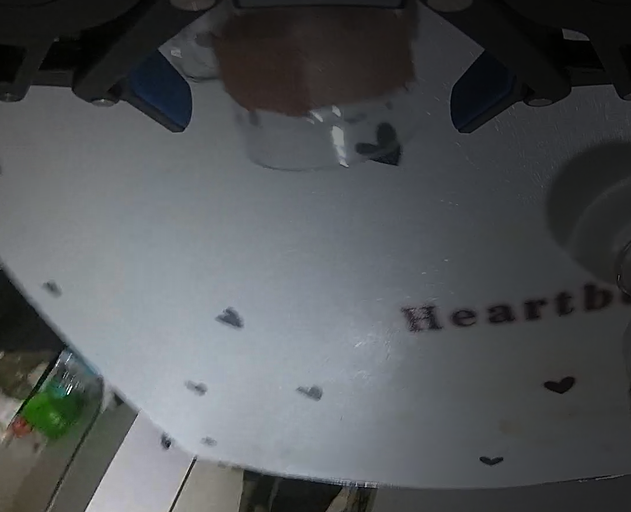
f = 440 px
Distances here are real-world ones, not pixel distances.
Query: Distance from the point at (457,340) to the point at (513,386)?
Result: Approx. 8.0 cm.
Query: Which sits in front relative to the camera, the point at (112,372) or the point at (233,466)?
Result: The point at (112,372).
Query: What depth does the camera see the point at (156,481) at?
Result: Approx. 169.4 cm.
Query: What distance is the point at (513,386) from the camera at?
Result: Approx. 32.7 cm.
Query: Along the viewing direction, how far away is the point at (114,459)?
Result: Approx. 152.6 cm.
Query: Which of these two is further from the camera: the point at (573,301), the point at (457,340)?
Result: The point at (457,340).
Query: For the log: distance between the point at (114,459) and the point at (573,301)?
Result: Approx. 181.5 cm.
